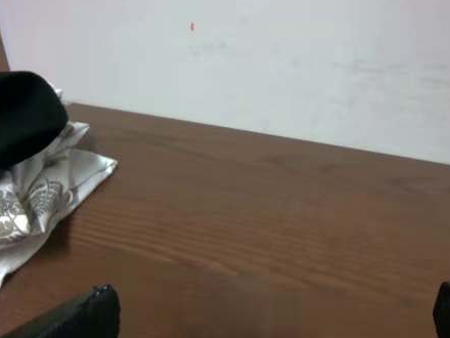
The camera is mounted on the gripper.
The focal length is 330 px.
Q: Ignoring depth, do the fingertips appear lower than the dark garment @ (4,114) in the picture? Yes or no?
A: Yes.
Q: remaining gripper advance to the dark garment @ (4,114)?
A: 0.207 meters.
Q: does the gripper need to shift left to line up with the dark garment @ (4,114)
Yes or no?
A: Yes.
